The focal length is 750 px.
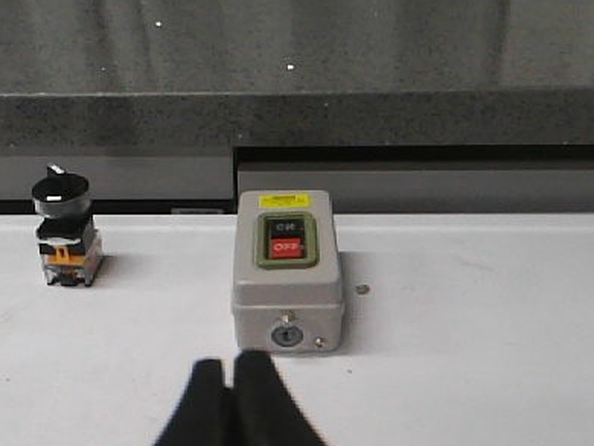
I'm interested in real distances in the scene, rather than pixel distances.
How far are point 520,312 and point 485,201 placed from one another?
0.388 ft

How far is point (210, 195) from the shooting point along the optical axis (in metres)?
0.545

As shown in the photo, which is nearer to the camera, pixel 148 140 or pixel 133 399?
pixel 133 399

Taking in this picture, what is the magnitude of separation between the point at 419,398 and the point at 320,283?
75 mm

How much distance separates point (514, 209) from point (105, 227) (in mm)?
289

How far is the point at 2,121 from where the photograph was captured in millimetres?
493

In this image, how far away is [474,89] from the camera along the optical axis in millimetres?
486

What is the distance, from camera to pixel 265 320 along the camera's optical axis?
0.397 m

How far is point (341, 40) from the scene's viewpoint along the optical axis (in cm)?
58.2

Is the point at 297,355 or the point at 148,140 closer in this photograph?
the point at 297,355

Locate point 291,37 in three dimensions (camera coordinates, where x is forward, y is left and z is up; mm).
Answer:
(588, 4, 146)

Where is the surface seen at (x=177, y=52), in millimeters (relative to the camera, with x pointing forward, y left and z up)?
(560, 90, 129)

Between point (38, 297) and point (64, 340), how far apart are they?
48 millimetres

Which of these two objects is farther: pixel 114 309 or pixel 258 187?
pixel 258 187

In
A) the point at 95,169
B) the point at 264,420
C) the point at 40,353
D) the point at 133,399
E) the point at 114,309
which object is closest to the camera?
the point at 264,420

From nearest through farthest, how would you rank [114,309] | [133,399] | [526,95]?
[133,399], [114,309], [526,95]

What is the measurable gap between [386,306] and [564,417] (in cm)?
11.3

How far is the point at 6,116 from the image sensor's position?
0.491m

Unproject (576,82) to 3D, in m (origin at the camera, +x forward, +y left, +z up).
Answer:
(0.494, -0.175, 0.089)

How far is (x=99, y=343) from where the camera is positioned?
420 millimetres

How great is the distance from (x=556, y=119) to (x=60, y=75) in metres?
0.333

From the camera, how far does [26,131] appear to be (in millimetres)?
497

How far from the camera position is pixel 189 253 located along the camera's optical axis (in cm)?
49.7
